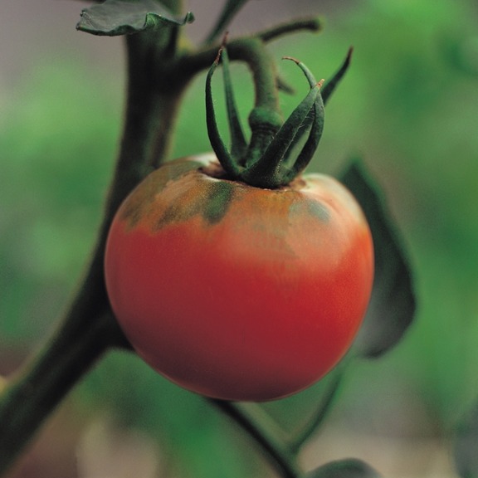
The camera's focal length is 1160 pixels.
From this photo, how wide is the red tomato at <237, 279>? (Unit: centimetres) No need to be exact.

approx. 6 cm

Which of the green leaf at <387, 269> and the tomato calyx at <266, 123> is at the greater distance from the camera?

the green leaf

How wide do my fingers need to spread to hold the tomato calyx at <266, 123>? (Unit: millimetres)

approx. 29 mm

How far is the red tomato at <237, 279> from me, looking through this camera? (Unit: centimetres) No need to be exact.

approx. 25 cm

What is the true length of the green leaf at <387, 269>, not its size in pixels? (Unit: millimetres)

approx. 55 mm

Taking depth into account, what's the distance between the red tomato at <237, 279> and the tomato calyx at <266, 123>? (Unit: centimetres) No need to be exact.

approx. 4 cm

